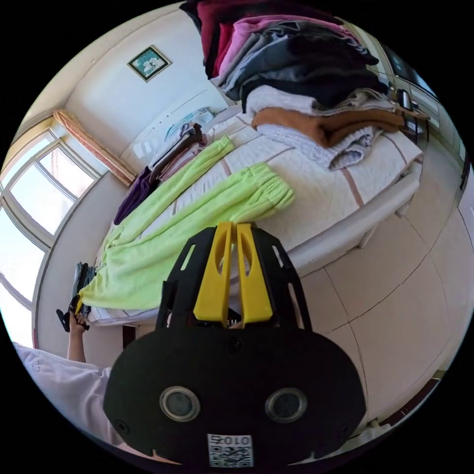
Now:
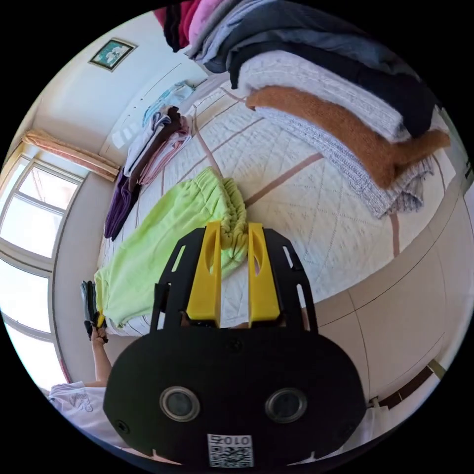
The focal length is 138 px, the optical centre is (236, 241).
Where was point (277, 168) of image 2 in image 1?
[264, 157]
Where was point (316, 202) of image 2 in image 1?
[286, 168]
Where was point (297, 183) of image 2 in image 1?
[275, 162]
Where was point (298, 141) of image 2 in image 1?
[280, 144]
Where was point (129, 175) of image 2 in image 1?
[152, 169]
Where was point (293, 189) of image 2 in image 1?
[272, 165]
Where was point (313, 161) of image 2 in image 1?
[287, 150]
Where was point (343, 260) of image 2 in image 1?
[308, 199]
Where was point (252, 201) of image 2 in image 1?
hidden
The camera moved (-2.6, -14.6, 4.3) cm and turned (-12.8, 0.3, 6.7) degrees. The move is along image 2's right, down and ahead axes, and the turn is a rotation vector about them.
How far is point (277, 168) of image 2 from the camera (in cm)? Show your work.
In image 1: (264, 157)
Lens distortion: too large to triangulate
Estimated depth ≈ 18.8 cm
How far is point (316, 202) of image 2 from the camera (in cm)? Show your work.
In image 1: (286, 168)
Lens distortion: too large to triangulate
Estimated depth ≈ 15.1 cm
